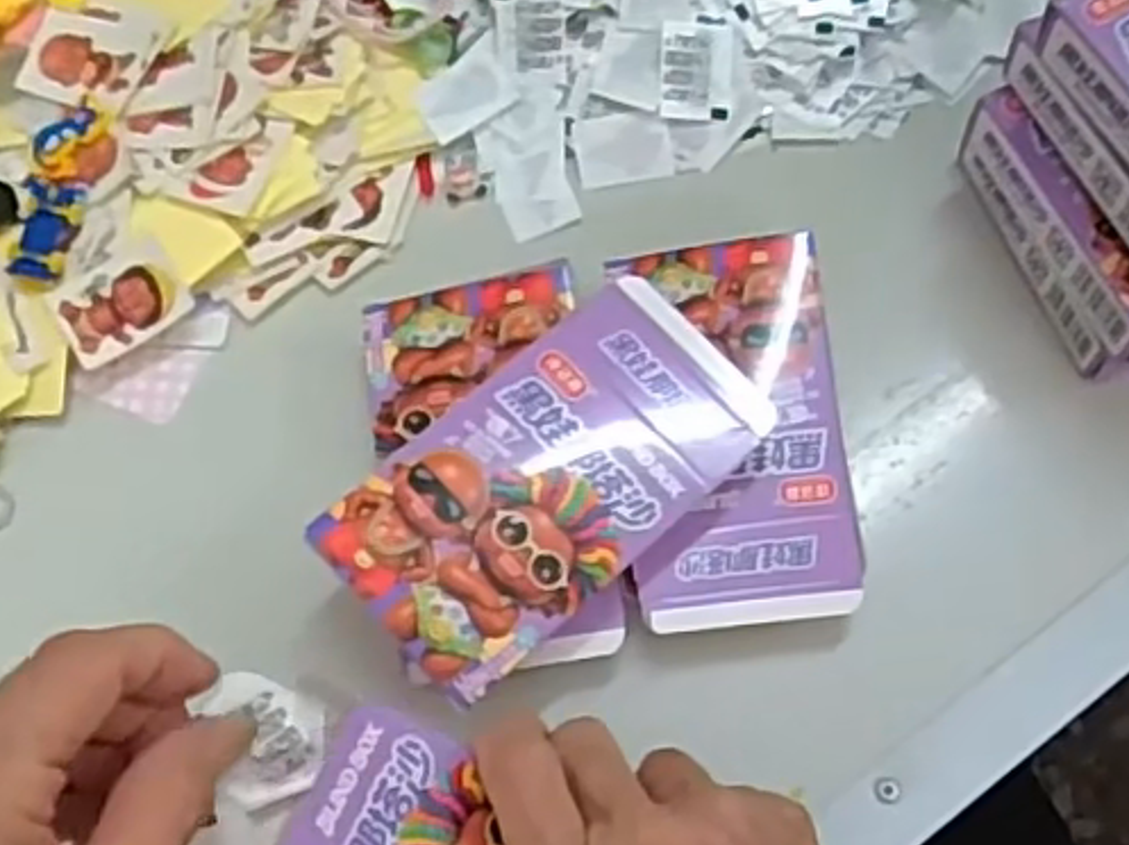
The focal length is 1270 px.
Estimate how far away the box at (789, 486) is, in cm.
38.7
